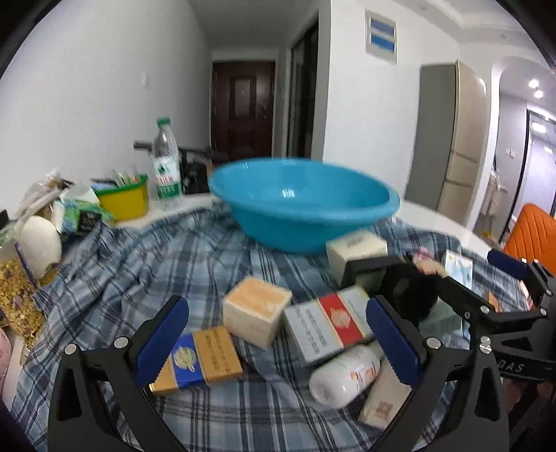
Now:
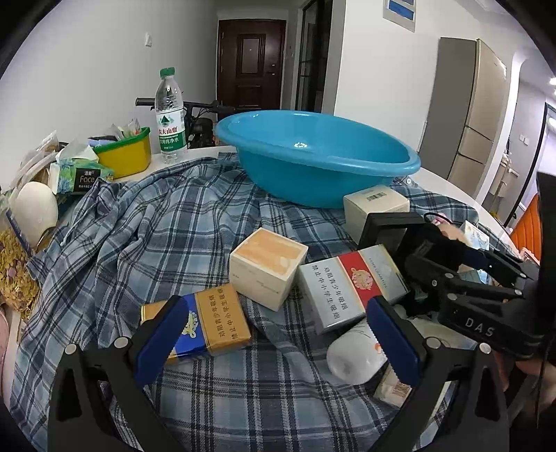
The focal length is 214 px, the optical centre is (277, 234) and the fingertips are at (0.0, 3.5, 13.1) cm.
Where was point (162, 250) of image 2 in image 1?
[162, 295]
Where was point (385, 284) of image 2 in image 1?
[362, 321]
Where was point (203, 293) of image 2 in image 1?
[200, 334]
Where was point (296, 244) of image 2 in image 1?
[281, 290]
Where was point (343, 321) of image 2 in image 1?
[323, 355]
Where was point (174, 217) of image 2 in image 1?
[173, 265]
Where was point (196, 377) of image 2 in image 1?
[195, 405]
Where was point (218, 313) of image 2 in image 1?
[213, 350]
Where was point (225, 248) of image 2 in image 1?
[219, 294]
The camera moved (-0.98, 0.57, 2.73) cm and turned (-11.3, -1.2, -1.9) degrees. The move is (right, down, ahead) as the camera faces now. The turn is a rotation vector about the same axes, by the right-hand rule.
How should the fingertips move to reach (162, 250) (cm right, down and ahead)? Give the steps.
In image 1: (162, 295)
Lens distortion: too large to triangulate
Depth ~ 21.8 cm
Right of the camera ~ -13.2 cm
Down from the camera ~ 1.8 cm
Offset = (right, down, depth) - fingertips = (-13.2, 1.8, 21.8) - (0.0, 3.5, 13.1) = (-13.2, -1.7, 8.7) cm
Is that point where the fingertips would close? no
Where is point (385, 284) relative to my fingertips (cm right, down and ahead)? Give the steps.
In image 1: (362, 321)
Lens distortion: too large to triangulate
Depth ~ 15.9 cm
Right of the camera ~ 9.0 cm
Down from the camera ~ 4.2 cm
Offset = (right, down, depth) - fingertips = (9.0, 4.2, 15.9) - (0.0, 3.5, 13.1) = (9.0, 0.7, 2.8) cm
Is that point where the fingertips would close? no
